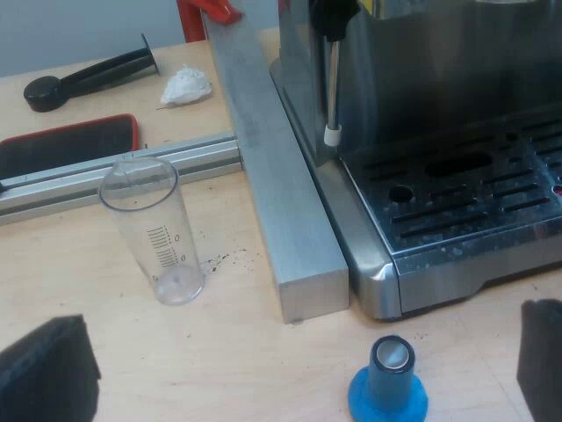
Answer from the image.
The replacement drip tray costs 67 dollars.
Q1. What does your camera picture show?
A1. It shows a wooden work surface with a coffee machine, metal bars, a clear measuring cup and a few small items.

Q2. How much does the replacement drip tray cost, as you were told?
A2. 67 dollars

Q3. What is the depth value of the blue tamper at <389, 384> in centimeters? Digits only.
A3. 30.5

Q4. Judging from the image, how far is the blue tamper at <389, 384> from the long metal bar at <273, 194> in centimeters? Digits only.
A4. 18.1

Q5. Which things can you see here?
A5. I can see a coffee machine, a clear measuring cup, metal bars, a black scoop, a crumpled white item, a flat black object with a red edge and a blue-based object with a metal top.

Q6. Find the depth of the aluminium rail at <66, 190>. (Unit: centimeters) Digits only.
A6. 49.8

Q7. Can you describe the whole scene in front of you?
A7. I'm looking at a light wooden table with a metal coffee machine at the upper right and metal bars running across the surface. A clear measuring cup stands on the left, and an object with a blue round base and a metal top sits near the front. Further back are a black scoop, a crumpled white item and a flat black object with a red edge.

